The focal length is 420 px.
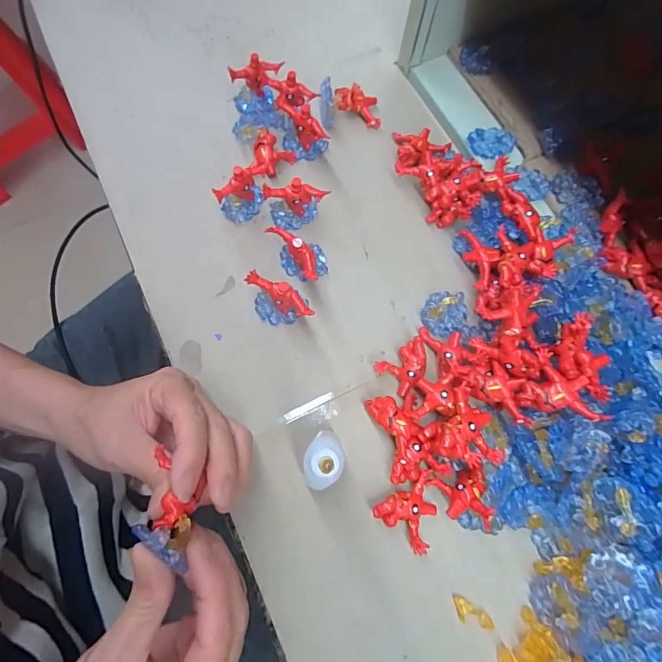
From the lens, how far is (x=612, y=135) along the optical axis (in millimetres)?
358

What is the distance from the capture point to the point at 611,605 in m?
0.260

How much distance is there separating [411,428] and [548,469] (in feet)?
0.277

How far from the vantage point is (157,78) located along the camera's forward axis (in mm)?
379

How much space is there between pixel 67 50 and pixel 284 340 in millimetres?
363

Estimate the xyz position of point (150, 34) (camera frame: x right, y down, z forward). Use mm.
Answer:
(-180, -296, 390)

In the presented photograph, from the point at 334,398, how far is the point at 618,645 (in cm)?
20.6

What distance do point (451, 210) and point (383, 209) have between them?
54 mm

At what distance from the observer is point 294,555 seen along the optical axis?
28.5cm

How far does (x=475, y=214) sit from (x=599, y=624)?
27.5cm

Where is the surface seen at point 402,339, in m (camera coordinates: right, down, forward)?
(0.053, 0.005, 0.323)

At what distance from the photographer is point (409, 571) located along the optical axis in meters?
0.283

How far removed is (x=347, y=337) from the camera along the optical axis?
32.2 cm

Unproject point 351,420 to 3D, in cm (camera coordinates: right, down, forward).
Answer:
(1.3, 6.2, 30.5)

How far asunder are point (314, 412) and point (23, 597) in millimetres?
222

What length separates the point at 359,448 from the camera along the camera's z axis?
302 mm

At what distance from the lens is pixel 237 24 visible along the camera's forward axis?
0.402m

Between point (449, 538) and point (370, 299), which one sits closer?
point (449, 538)

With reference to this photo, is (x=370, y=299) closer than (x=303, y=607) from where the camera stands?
No

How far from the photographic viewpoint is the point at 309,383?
312mm

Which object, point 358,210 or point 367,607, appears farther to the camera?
point 358,210
